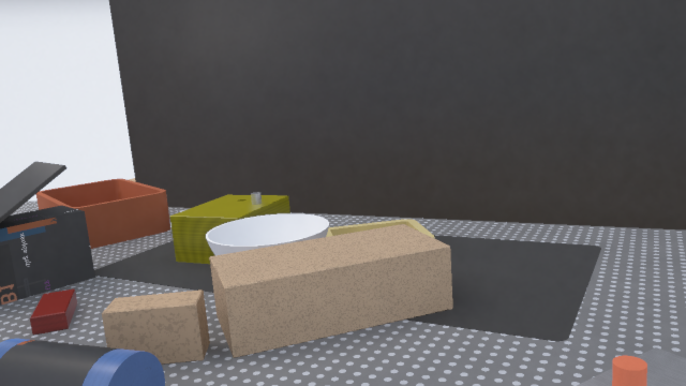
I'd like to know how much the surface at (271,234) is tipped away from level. around 62 deg
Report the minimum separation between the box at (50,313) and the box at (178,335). around 3.0 inches
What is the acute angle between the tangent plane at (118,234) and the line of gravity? around 0 deg
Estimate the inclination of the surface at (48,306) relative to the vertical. around 90 deg
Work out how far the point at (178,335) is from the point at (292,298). around 3.0 inches
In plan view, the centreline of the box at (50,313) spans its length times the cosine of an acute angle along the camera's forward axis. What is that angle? around 17 deg
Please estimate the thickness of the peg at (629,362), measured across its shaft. around 0.6 inches
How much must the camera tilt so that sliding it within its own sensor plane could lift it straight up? around 11 deg
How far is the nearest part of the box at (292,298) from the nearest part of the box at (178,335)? around 0.4 inches
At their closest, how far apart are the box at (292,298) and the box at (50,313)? around 4.6 inches
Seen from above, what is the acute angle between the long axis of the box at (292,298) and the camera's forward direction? around 71 deg
